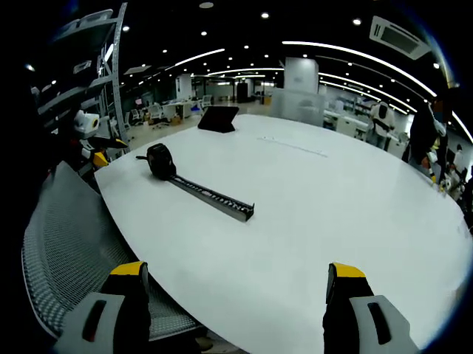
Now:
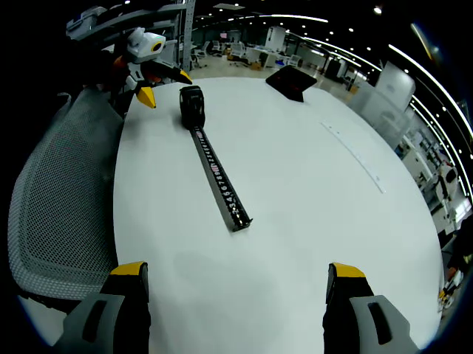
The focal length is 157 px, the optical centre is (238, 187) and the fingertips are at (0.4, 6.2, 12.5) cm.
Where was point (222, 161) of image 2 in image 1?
[208, 187]
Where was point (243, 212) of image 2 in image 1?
[245, 205]
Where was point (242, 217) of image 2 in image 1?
[246, 208]
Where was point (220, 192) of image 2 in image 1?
[220, 203]
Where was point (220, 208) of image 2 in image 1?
[225, 212]
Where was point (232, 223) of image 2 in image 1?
[243, 216]
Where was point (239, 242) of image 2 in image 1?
[254, 224]
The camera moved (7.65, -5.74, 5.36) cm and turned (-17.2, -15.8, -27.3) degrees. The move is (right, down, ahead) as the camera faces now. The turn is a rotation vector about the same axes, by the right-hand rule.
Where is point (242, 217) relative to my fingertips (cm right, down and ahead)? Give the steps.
In image 1: (246, 208)
Lens distortion: small
Corrected for the turn = (246, 208) rotated by (17.2, 15.8, 27.3) degrees = (290, 174)
Shift in x = 290 - 242 = 48 px
Pixels from centre = 290 - 238 = 52 px
Depth = (focal length · move right - pixels from centre · move ahead) / shift = (157 · 7.65 - 52 · 5.36) / 48 = (1201.05 - 278.72) / 48 = 922.33 / 48 = 19.2 cm
Right of the camera ≈ 0.6 cm
Down from the camera ≈ 3.8 cm
From the fingertips = (right, down, depth) - fingertips = (0.6, 3.8, 19.2) - (0.4, 6.2, 12.5) = (0.2, -2.4, 6.7) cm
Between the fingers? no
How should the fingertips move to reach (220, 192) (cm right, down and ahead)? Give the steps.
In image 1: (220, 203)
Lens distortion: small
Corrected for the turn = (220, 203) rotated by (17.2, 15.8, 27.3) degrees = (268, 157)
Shift in x = 268 - 220 = 48 px
Pixels from centre = 268 - 238 = 30 px
Depth = (focal length · move right - pixels from centre · move ahead) / shift = (157 · 7.65 - 30 · 5.36) / 48 = (1201.05 - 160.8) / 48 = 1040.25 / 48 = 21.7 cm
Right of the camera = (x - centre x) · depth / focal length = (220 - 238) · 21.7 / 157 = -2.5 cm
Down from the camera = (y - centre y) · depth / focal length = (192 - 187) · 21.7 / 157 = 0.7 cm
From the fingertips = (right, down, depth) - fingertips = (-2.5, 0.7, 21.7) - (0.4, 6.2, 12.5) = (-2.9, -5.5, 9.2) cm
Between the fingers? no
